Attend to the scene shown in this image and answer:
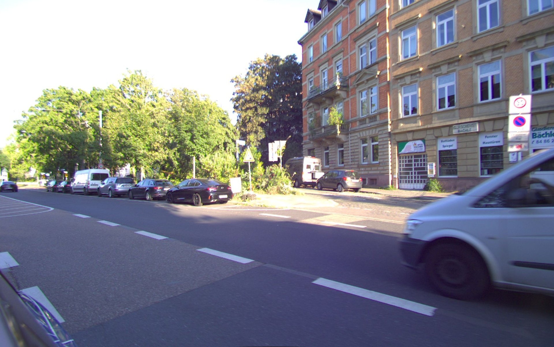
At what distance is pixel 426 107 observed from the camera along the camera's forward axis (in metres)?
19.0

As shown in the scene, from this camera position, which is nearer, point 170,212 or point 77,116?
point 170,212

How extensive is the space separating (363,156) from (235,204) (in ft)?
47.6

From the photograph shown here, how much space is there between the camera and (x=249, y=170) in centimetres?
2228

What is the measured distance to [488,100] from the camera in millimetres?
16187

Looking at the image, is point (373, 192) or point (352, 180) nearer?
point (373, 192)

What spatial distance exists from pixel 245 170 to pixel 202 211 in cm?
1042

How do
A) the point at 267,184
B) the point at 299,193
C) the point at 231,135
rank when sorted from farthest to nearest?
the point at 231,135
the point at 267,184
the point at 299,193

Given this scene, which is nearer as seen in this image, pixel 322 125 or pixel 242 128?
pixel 322 125

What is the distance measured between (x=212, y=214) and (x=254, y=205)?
335cm

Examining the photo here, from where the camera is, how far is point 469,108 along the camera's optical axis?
55.6 feet

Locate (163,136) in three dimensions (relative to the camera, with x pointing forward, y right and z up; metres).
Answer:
(35.41, -13.42, 4.29)

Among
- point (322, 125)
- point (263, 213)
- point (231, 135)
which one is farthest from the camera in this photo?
point (231, 135)

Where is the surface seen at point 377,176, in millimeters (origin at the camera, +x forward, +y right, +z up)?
(22003, 8027, -275)

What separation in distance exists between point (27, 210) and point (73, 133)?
84.9ft

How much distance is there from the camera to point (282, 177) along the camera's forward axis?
798 inches

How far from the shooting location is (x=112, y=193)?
22.9 m

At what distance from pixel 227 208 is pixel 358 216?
530 cm

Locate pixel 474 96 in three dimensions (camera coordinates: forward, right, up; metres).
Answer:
(16.73, 11.71, 4.30)

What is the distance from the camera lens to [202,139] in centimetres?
1957

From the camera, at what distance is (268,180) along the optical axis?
20418 mm

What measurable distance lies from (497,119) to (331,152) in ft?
45.0

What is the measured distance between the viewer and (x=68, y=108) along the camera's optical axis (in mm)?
33930
